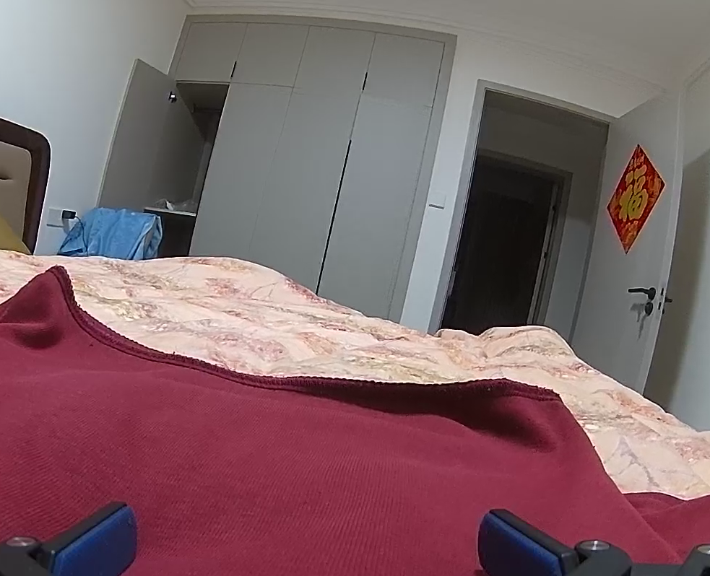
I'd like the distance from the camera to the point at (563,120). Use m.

~3.20 m

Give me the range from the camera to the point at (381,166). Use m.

~3.05 m

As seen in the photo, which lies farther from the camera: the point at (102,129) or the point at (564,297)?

the point at (564,297)

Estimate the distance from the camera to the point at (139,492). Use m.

~0.13 m

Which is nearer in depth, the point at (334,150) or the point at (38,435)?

the point at (38,435)

